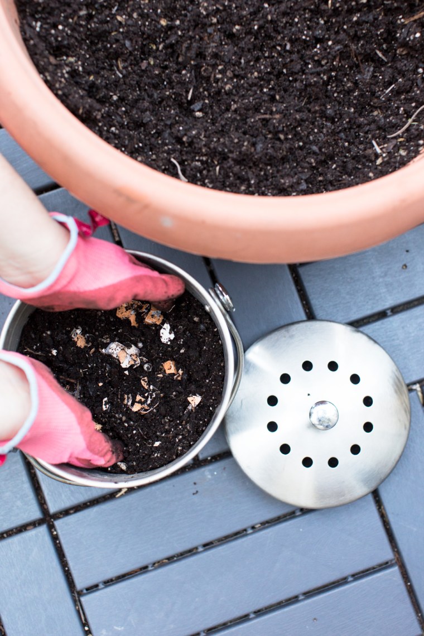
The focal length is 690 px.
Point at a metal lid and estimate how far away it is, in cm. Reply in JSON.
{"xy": [318, 414], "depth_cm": 64.3}
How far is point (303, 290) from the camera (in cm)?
69.3
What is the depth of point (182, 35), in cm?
51.3
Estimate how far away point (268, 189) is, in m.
0.51
